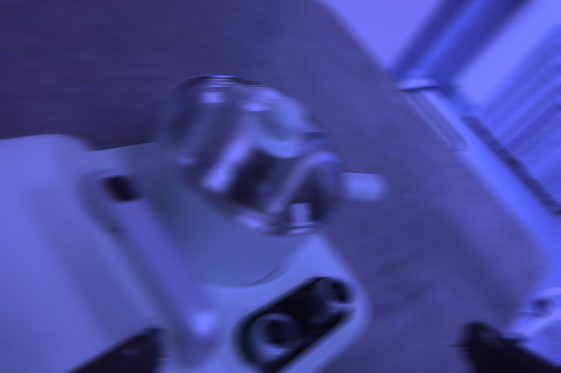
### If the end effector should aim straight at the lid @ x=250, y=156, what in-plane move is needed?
5.3 cm left and 0.6 cm up, then it's aligned.

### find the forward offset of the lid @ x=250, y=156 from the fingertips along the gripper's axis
Around 24.3 cm forward.

